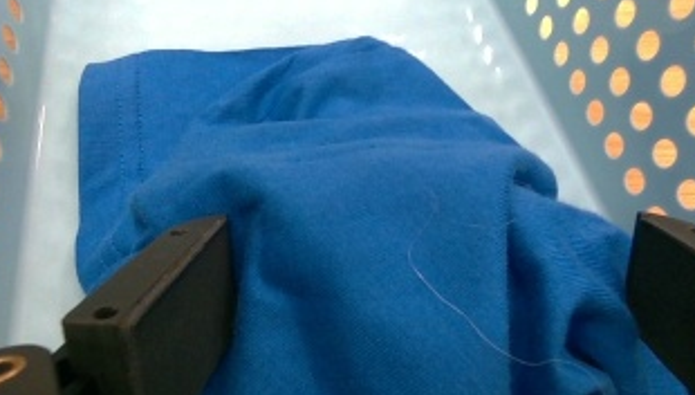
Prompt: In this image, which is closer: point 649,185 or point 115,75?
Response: point 649,185

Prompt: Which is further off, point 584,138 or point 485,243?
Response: point 584,138

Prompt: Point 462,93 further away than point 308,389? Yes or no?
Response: yes

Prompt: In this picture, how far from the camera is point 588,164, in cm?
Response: approx. 17.7 centimeters

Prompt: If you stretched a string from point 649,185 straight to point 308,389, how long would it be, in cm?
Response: approx. 13.1 centimeters

